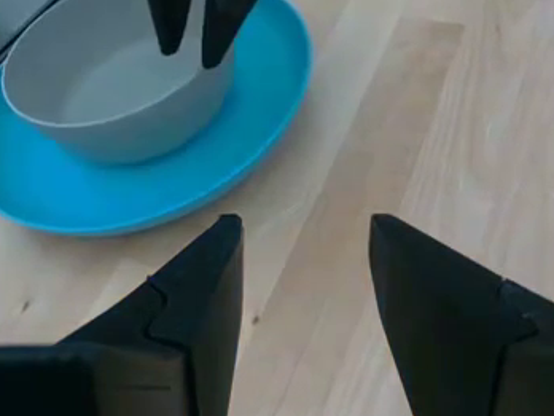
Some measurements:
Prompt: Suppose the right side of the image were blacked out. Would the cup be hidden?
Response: No.

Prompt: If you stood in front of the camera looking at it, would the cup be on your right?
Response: Yes.

